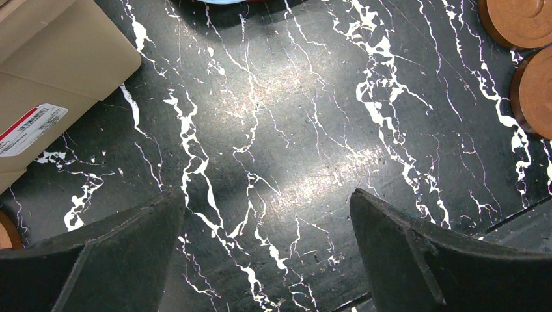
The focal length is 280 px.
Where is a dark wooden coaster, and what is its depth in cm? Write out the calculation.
Position in the image: (532, 81)
Endpoints: (531, 55), (531, 133)
Apparent size = 133 - 55 = 78 px
Real size ≈ 8.8 cm
Distance = focal length · real size / apparent size = 280 · 8.8 / 78 = 31.6 cm
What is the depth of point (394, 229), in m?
0.097
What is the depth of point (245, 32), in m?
0.282
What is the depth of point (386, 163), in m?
0.307
